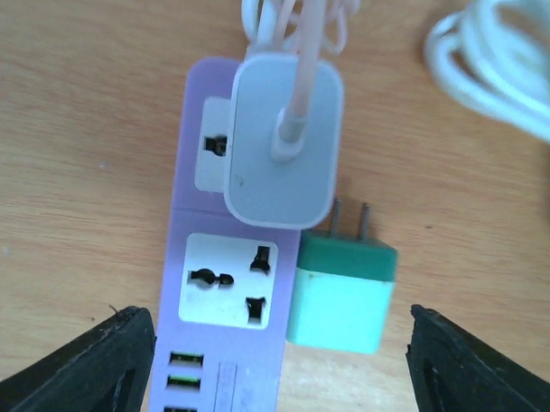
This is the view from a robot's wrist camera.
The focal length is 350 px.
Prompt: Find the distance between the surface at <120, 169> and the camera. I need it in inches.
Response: 6.1

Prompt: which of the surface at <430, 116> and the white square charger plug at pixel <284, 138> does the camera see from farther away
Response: surface at <430, 116>

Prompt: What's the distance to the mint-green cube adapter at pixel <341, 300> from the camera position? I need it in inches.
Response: 5.5

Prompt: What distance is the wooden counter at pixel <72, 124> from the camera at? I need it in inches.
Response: 6.0

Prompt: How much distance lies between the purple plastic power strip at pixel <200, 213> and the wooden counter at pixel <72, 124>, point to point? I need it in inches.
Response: 3.0

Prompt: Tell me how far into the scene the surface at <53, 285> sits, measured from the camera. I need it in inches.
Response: 6.2

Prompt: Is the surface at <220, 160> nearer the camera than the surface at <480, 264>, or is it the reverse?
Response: surface at <220, 160>

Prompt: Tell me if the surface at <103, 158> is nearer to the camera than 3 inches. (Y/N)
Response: N

